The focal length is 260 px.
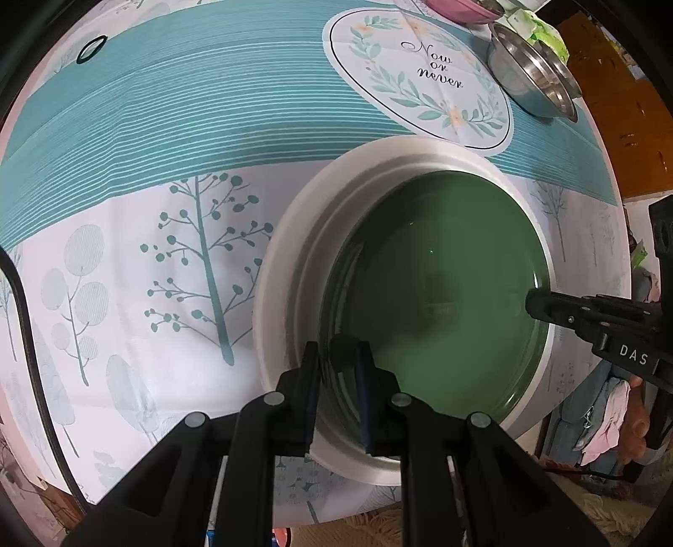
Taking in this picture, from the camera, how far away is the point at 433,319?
0.456 feet

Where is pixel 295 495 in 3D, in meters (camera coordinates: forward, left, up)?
(0.133, 0.027, -0.144)

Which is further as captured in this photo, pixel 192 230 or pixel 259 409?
pixel 192 230

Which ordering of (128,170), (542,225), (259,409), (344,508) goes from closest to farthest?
(259,409), (128,170), (344,508), (542,225)

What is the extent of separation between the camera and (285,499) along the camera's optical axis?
0.430 feet

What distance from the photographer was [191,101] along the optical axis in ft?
0.384

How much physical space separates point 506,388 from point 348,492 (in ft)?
0.454

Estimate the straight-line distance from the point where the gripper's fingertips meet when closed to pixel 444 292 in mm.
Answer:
71

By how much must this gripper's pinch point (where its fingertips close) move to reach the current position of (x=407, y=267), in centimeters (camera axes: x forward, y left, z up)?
(0.3, -3.9, 4.4)

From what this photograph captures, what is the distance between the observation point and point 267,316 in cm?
11.3

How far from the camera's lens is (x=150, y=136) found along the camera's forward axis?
11.2cm

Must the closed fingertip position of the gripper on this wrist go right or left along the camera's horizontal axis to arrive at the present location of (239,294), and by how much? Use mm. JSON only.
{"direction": "left", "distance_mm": 49}

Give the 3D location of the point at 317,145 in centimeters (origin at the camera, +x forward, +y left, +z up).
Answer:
(13.6, 1.0, 8.2)

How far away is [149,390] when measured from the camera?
0.114 meters

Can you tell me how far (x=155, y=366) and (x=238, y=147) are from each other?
0.134m

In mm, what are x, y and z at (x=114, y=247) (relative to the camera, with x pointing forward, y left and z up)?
(109, 130, 22)

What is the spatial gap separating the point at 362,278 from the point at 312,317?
0.031 m

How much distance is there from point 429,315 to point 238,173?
0.133 metres

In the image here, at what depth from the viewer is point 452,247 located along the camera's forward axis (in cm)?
13.9

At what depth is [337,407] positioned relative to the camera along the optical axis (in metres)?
0.117

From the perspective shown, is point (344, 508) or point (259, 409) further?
point (344, 508)

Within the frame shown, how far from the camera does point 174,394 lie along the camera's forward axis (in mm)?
118

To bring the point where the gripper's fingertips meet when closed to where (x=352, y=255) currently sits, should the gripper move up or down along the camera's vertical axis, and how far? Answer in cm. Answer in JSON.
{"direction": "up", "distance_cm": 4.9}

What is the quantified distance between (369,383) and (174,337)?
0.104 m

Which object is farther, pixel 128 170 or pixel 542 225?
pixel 542 225

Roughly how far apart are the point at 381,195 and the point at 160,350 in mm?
148

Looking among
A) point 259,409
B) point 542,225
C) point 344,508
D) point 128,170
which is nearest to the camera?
point 259,409
